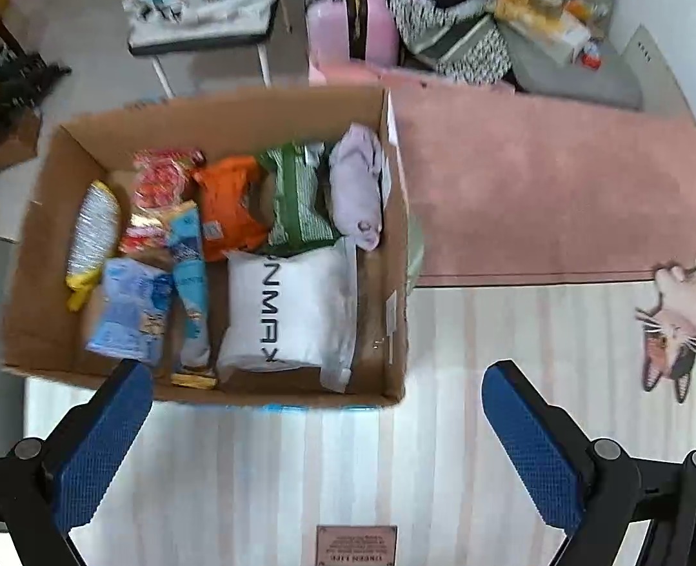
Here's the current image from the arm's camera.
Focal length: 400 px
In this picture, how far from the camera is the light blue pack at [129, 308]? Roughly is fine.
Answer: 12 inches
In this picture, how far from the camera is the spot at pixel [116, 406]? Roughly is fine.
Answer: 3 inches
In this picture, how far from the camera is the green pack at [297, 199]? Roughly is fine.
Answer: 12 inches
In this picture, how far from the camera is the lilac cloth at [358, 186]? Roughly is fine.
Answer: 13 inches
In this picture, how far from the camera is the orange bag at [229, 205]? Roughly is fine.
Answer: 13 inches
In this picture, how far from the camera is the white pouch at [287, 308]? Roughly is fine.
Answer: 11 inches
